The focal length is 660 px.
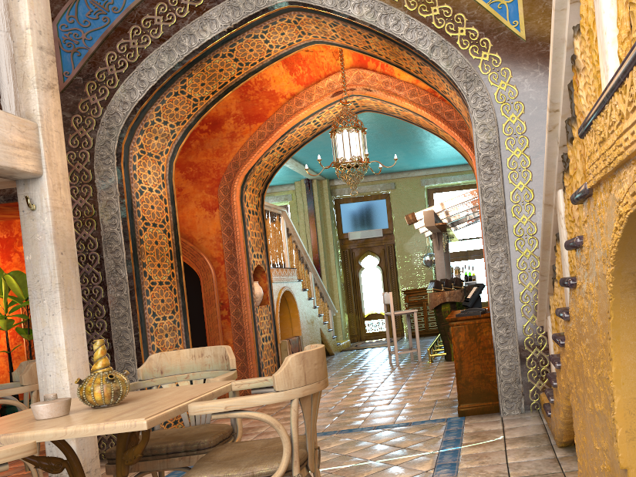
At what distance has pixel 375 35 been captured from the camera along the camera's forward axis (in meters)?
7.10

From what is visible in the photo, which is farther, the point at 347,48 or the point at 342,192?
the point at 342,192

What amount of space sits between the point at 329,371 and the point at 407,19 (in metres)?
7.24

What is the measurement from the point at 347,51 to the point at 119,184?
13.3 ft

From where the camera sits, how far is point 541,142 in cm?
643

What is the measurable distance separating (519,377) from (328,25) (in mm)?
4292

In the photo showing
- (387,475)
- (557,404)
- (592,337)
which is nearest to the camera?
(592,337)

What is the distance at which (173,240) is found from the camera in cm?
835

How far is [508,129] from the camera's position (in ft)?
21.4

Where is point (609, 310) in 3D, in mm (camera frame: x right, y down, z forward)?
(999, 244, 2119)

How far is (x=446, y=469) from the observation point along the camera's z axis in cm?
479

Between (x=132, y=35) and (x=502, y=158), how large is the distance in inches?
156

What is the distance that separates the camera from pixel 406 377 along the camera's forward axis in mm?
9928

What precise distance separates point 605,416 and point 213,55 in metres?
6.09

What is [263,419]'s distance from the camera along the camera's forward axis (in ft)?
10.4

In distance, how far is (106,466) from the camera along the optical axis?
4.19 m

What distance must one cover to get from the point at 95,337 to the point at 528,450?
4.63m

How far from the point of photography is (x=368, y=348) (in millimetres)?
15675

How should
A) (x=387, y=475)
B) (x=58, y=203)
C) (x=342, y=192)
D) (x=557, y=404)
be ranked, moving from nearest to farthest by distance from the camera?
(x=557, y=404)
(x=387, y=475)
(x=58, y=203)
(x=342, y=192)

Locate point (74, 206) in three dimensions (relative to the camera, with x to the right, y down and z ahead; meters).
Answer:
(-2.38, -0.29, 7.55)

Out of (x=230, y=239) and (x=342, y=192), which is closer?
(x=230, y=239)

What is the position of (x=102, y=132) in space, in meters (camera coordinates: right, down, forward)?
(-2.08, -1.03, 7.44)

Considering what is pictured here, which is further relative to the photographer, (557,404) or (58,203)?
(58,203)
